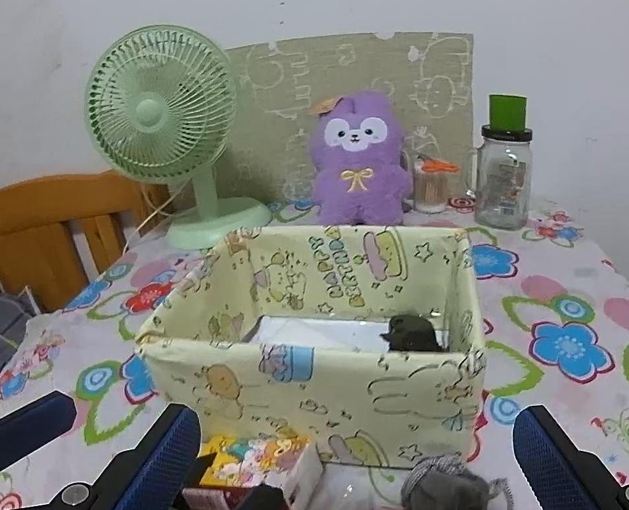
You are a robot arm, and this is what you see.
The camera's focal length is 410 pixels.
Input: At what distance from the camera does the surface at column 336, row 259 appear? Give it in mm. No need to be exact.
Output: 329 millimetres
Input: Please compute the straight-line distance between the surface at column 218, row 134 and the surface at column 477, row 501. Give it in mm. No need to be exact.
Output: 480 millimetres
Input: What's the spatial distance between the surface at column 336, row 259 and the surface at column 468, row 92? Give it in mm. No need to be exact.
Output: 434 millimetres
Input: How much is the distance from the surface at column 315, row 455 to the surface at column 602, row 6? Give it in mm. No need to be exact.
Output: 755 millimetres
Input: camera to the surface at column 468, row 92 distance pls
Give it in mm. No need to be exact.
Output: 583 millimetres
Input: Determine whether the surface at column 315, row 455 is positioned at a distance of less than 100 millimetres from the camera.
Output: no
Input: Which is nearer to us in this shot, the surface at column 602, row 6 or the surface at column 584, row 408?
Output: the surface at column 584, row 408
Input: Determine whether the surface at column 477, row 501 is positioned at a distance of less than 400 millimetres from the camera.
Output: yes
